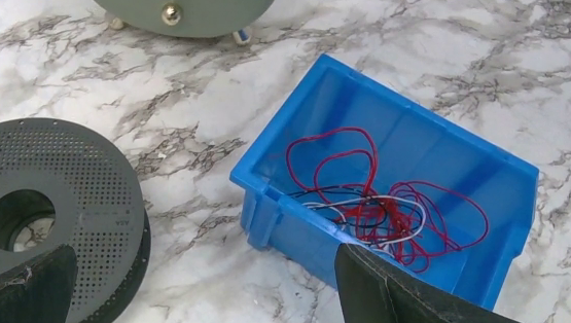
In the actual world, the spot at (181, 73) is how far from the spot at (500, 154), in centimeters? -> 33.8 cm
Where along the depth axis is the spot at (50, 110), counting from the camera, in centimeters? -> 46.3 cm
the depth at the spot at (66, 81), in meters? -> 0.486 m
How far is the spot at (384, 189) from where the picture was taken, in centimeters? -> 47.5 cm
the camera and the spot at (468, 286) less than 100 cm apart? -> yes
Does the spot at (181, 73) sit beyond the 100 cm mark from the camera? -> no
